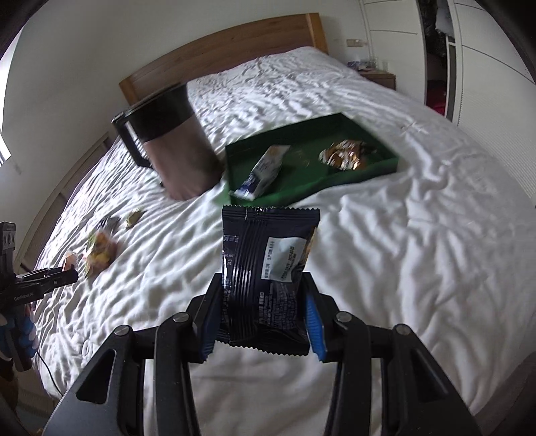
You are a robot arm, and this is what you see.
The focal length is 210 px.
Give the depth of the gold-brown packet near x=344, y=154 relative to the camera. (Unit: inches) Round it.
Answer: About 12 in from the camera.
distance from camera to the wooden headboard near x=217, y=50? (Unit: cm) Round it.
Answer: Close to 121 cm.
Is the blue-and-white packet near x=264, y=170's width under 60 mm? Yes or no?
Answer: Yes.
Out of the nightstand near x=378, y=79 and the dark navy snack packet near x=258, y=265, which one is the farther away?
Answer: The nightstand is further away.
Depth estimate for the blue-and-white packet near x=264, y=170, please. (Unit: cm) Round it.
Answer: 34 cm or so.
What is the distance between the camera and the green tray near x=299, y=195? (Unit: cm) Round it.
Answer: 31 cm or so.
